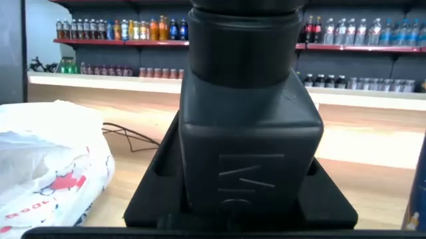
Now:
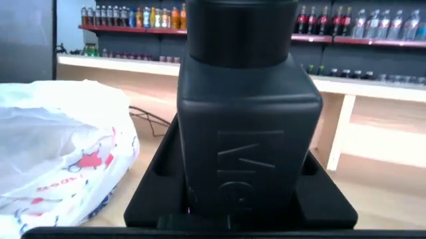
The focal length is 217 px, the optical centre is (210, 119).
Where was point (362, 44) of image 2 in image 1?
[334, 50]
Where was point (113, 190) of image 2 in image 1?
[87, 211]
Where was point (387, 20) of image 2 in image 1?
[353, 28]
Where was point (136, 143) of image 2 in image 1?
[110, 162]
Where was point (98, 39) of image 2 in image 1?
[75, 52]
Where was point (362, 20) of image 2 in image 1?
[331, 27]
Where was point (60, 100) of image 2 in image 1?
[30, 122]
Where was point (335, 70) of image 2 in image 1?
[311, 75]
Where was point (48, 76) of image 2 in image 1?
[18, 96]
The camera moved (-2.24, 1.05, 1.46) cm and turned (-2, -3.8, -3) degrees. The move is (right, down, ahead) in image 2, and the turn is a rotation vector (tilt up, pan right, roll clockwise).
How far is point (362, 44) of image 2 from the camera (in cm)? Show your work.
Same point in image 1: (334, 50)
Lens distortion: small
Without the rotation = (334, 50) rotated by (2, 3.8, 3) degrees = (359, 46)
Parallax in x = 359 − 362 = -3 px, too small to triangulate
Estimated depth ≈ 168.7 cm
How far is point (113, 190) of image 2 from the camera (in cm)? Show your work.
Same point in image 1: (87, 211)
Lens distortion: small
Without the rotation = (87, 211) rotated by (2, 3.8, 3) degrees = (103, 193)
Parallax in x = 103 − 113 = -10 px
Pixels from centre = 103 − 210 = -107 px
Depth = (focal length × move right − pixels from centre × move ahead) ÷ parallax = (217 × (-2.24) − (-107) × 1.46) ÷ (-10) = (-486.08 − (-156.22)) ÷ (-10) = -329.86 ÷ (-10) = 33.0 cm
